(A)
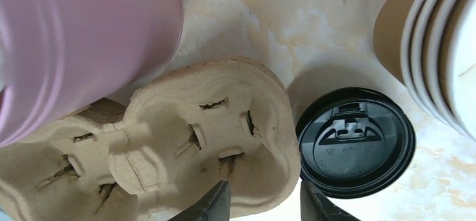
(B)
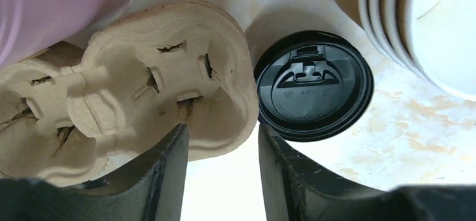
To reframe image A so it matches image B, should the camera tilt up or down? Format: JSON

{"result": "down"}

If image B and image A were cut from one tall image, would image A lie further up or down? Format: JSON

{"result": "up"}

